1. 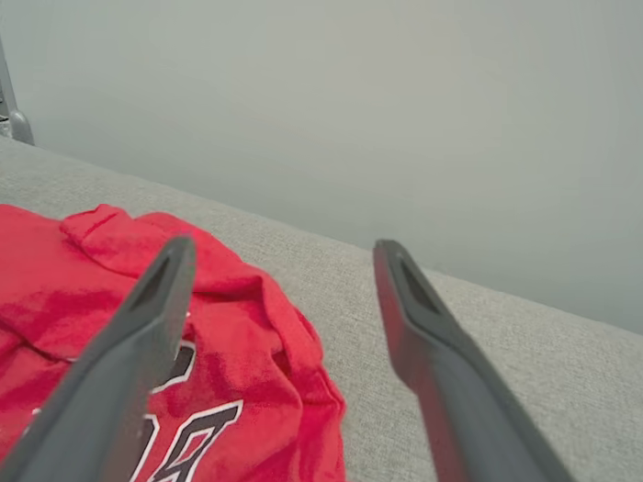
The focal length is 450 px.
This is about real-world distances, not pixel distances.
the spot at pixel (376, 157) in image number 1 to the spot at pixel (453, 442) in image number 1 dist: 486 mm
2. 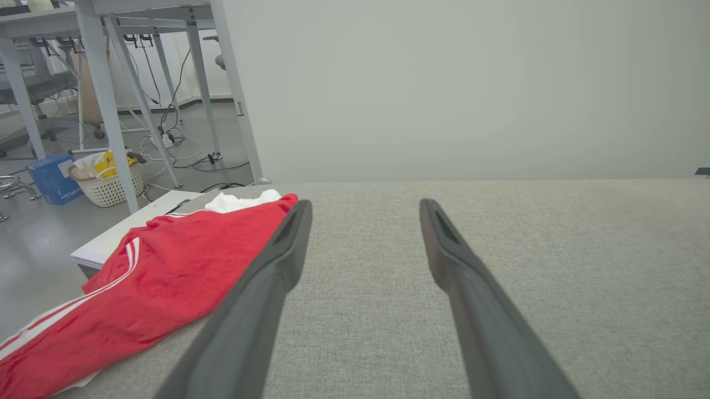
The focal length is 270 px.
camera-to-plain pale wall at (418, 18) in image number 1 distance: 439 mm
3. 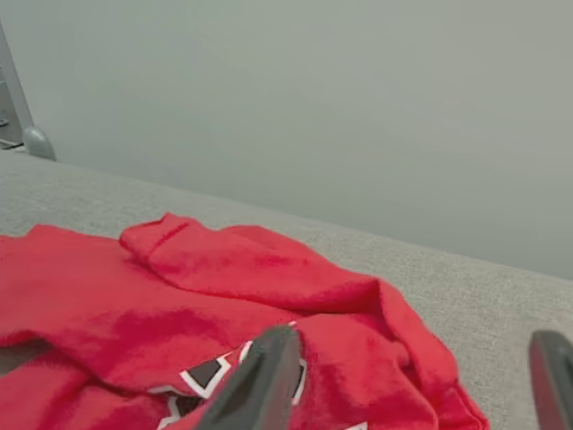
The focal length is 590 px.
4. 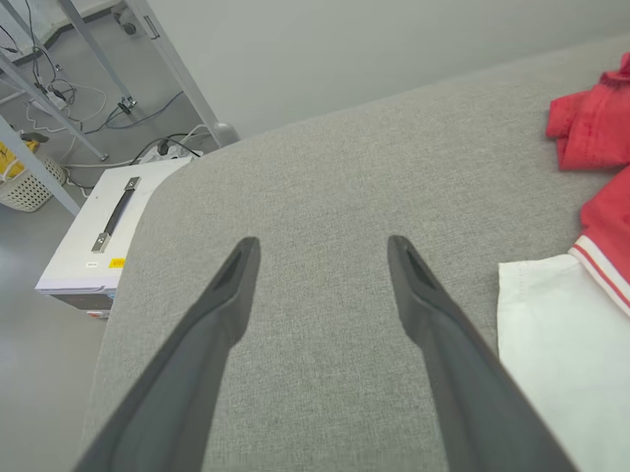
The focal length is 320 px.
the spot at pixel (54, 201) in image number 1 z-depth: 349 mm
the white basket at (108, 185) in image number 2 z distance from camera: 1124 mm
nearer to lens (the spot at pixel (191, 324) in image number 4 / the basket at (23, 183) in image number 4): the spot at pixel (191, 324) in image number 4
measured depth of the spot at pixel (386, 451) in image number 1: 234 mm
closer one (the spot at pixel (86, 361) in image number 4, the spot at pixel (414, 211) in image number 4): the spot at pixel (414, 211) in image number 4
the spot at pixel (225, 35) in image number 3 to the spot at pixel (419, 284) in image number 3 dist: 392 mm
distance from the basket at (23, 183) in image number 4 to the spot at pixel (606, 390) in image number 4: 1438 mm
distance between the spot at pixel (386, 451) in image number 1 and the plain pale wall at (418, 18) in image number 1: 385 mm
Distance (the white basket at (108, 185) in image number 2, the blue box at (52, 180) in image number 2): 313 mm
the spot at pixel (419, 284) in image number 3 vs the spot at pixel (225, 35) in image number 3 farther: the spot at pixel (225, 35) in image number 3
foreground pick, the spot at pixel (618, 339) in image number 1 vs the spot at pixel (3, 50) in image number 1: the spot at pixel (618, 339) in image number 1
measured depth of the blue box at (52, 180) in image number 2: 1154 mm
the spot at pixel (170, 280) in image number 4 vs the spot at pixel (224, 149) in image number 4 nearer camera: the spot at pixel (170, 280) in image number 4
